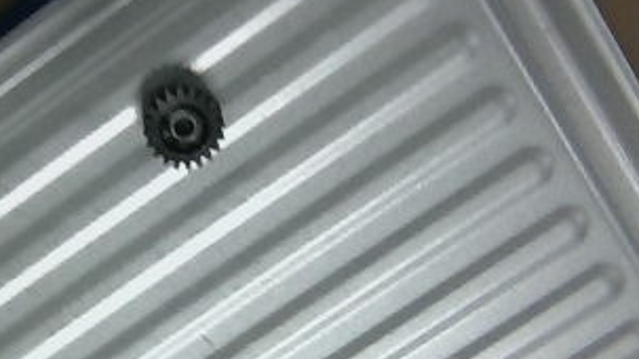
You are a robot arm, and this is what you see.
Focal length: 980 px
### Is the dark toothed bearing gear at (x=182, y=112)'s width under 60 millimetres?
Yes

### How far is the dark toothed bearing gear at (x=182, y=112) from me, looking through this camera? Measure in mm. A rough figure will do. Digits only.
271

